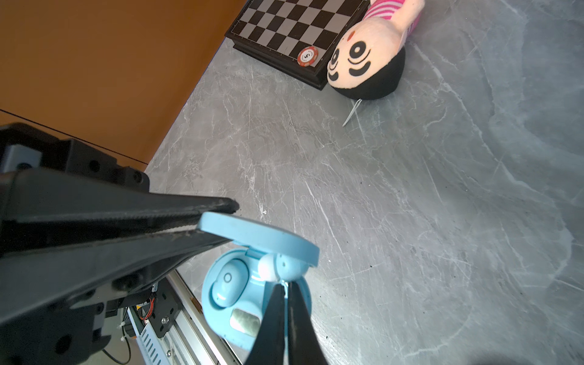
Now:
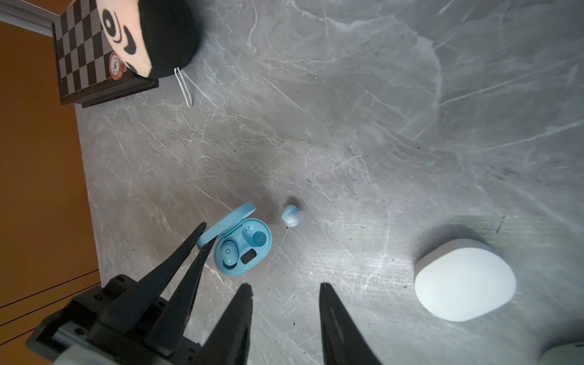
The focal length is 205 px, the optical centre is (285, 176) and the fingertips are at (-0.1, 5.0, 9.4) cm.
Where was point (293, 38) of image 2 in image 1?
[465, 152]
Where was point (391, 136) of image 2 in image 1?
[504, 271]
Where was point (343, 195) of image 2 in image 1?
[437, 279]
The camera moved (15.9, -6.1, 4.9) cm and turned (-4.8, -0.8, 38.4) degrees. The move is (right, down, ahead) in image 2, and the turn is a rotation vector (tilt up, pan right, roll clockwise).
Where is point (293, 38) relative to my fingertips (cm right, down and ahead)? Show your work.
In image 1: (465, 152)
Lens distortion: small
Corrected for the turn = (465, 152) rotated by (4.8, 0.8, -38.4) degrees = (414, 22)
Parallax in x = 414 − 293 = 121 px
Pixels from centre = 414 − 285 = 129 px
Depth = (focal length × move right − pixels from centre × move ahead) / parallax = (205 × 15.9 − 129 × 4.9) / 121 = (3259.5 − 632.1) / 121 = 2627.4 / 121 = 21.7 cm
Right of the camera ≈ 0.8 cm
Down from the camera ≈ -13.7 cm
From the fingertips = (right, down, depth) − fingertips = (0.8, -13.7, 21.7) − (-0.1, 5.0, 9.4) = (0.9, -18.7, 12.3) cm
Is that point where the fingertips would close? no
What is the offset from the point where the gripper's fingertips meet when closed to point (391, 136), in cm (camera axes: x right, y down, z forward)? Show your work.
In image 1: (504, 271)
Lens distortion: small
Corrected for the turn = (504, 271) rotated by (4.8, 0.8, -38.4) degrees = (516, 97)
Parallax in x = 516 − 391 = 125 px
Pixels from centre = 516 − 285 = 231 px
Depth = (focal length × move right − pixels from centre × move ahead) / parallax = (205 × 15.9 − 231 × 4.9) / 125 = (3259.5 − 1131.9) / 125 = 2127.6 / 125 = 17.0 cm
Right of the camera ≈ 8.8 cm
Down from the camera ≈ -3.1 cm
From the fingertips = (right, down, depth) − fingertips = (8.8, -3.1, 17.0) − (-0.1, 5.0, 9.4) = (8.9, -8.1, 7.6) cm
Is that point where the fingertips would close? no
